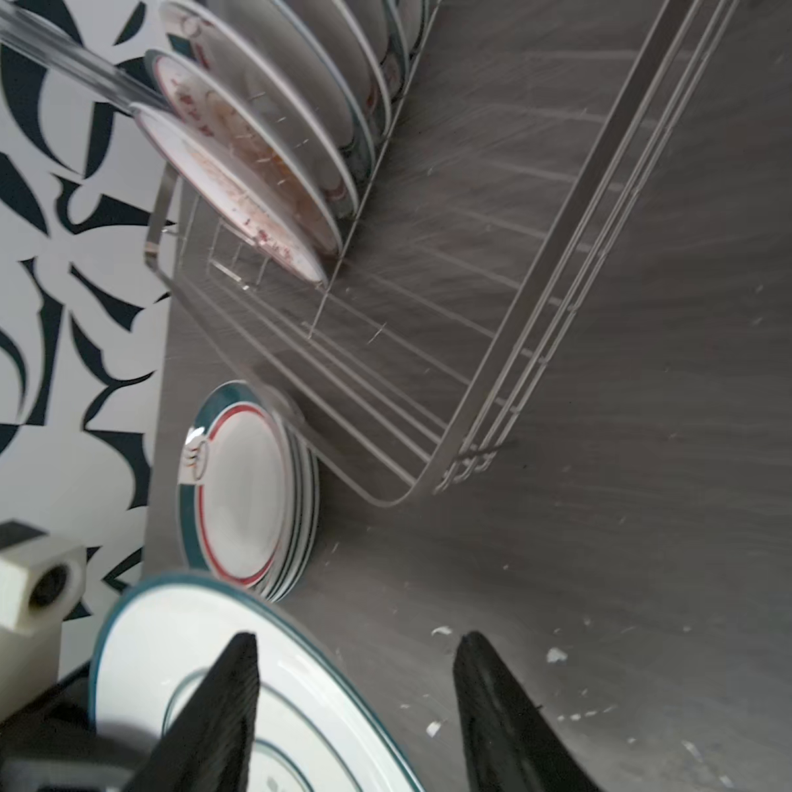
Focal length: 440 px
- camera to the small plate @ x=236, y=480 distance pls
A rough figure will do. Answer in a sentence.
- Relative to the camera, the small plate @ x=236, y=480 sits at a depth of 0.45 meters.
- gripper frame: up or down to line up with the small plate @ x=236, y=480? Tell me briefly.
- Shift down.
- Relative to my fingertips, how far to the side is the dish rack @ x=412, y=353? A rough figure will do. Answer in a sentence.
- Measured sideways from the fingers, the position of the dish rack is 0.04 meters to the right.
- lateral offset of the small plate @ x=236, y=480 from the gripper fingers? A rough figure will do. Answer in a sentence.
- The lateral offset of the small plate @ x=236, y=480 from the gripper fingertips is 0.12 meters to the left.
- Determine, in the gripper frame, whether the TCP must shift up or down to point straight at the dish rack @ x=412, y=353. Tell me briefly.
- Shift down.
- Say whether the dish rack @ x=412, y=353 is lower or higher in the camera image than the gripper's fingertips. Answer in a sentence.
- In the camera image, the dish rack @ x=412, y=353 appears higher than the gripper's fingertips.
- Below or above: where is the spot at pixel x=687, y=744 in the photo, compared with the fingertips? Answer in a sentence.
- In the photo, the spot at pixel x=687, y=744 is below the fingertips.
